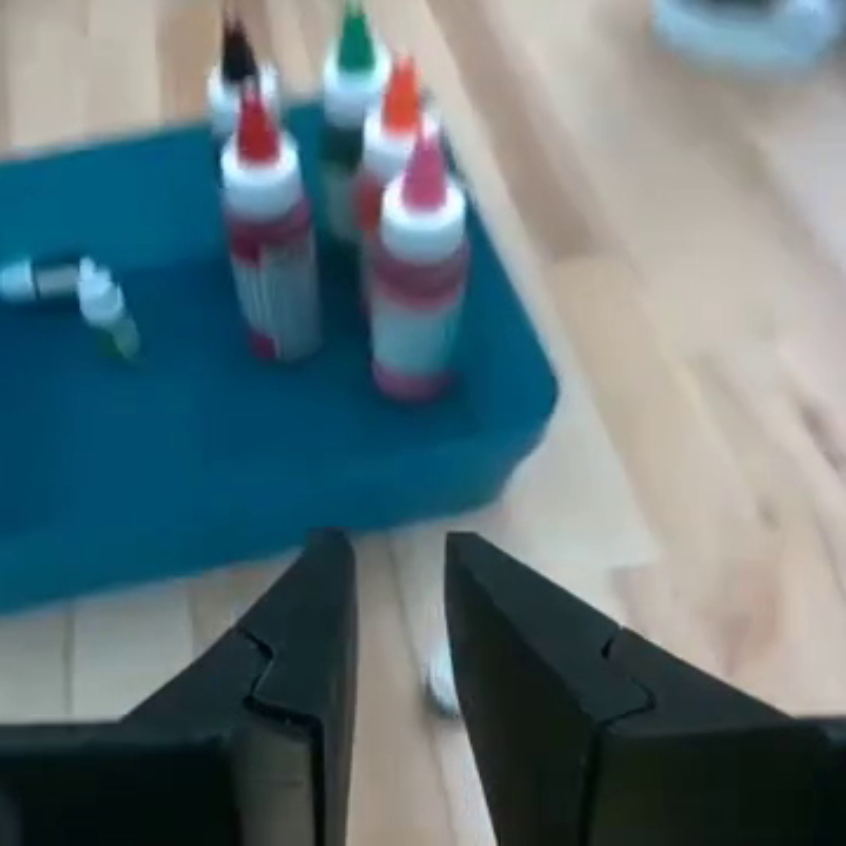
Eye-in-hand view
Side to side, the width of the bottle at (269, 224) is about 2.9 centimetres.
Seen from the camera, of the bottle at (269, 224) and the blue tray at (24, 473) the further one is the blue tray.
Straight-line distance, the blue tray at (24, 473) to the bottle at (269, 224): 15.0 centimetres.
